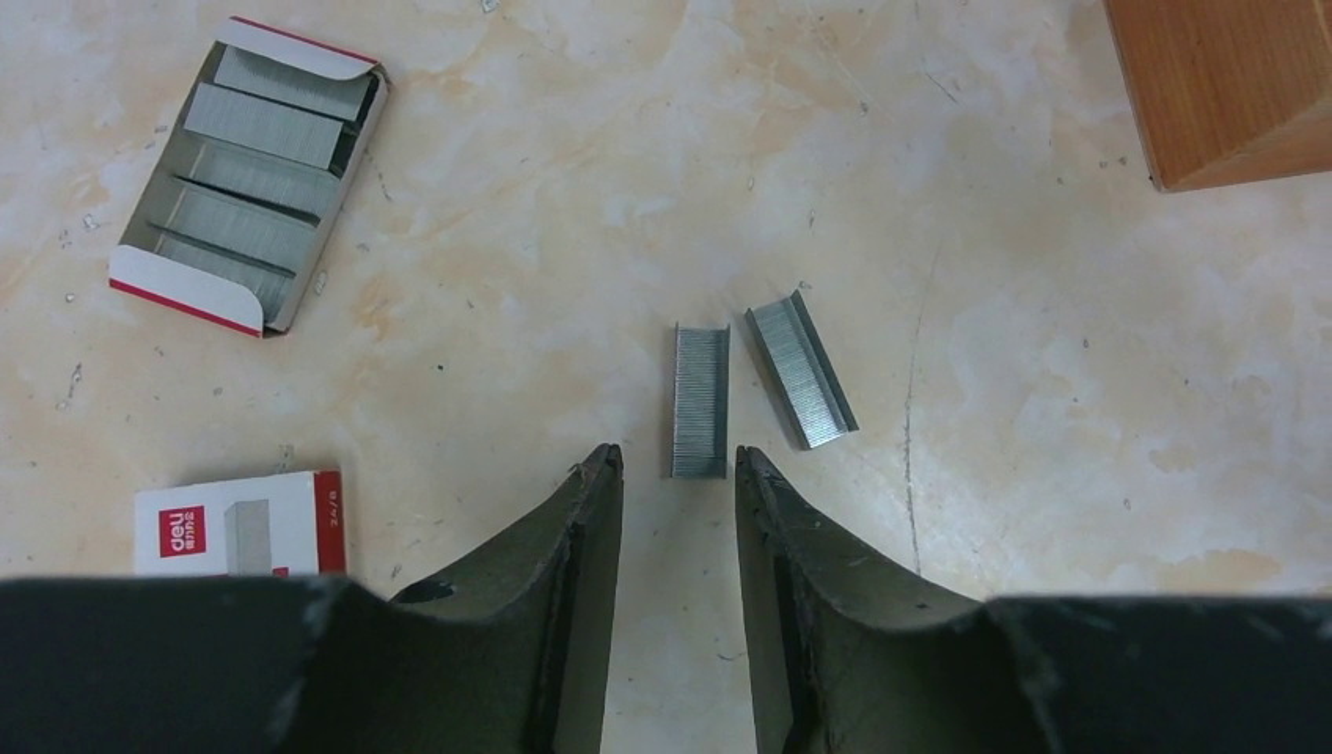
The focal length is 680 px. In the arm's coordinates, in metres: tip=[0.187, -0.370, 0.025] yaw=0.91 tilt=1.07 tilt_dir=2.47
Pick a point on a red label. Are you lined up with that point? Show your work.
Red label: at (182, 538)
Spot straight below the gripper: (676, 468)
Offset right in the picture ≈ -0.106 m
Offset up in the picture ≈ -0.015 m
Picture right, in the arm's axes = (cos(yaw), sin(yaw)) = (cos(0.91), sin(0.91)) = (0.614, 0.790)
Picture up, in the arm's axes = (-sin(yaw), cos(yaw)) = (-0.790, 0.614)
Move = offset right · picture right + offset up · picture up = -0.106 · (0.614, 0.790) + (-0.015) · (-0.790, 0.614) = (-0.053, -0.093) m
New position = tip + move = (0.187, -0.370) + (-0.053, -0.093) = (0.134, -0.463) m
Length of the move = √((-0.053)² + (-0.093)²) = 0.107 m
Lined up (within 0.02 m)? 0.107 ≥ 0.02, so no
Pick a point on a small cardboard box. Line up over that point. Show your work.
Small cardboard box: at (242, 527)
Spot straight below the gripper: (676, 468)
Offset right in the picture ≈ -0.094 m
Offset up in the picture ≈ -0.013 m
Picture right, in the arm's axes = (cos(yaw), sin(yaw)) = (cos(0.91), sin(0.91)) = (0.614, 0.790)
Picture up, in the arm's axes = (-sin(yaw), cos(yaw)) = (-0.790, 0.614)
Move = offset right · picture right + offset up · picture up = -0.094 · (0.614, 0.790) + (-0.013) · (-0.790, 0.614) = (-0.047, -0.082) m
New position = tip + move = (0.187, -0.370) + (-0.047, -0.082) = (0.140, -0.452) m
Length of the move = √((-0.047)² + (-0.082)²) = 0.095 m
Lined up before the move (within 0.02 m)? 0.095 ≥ 0.02, so no
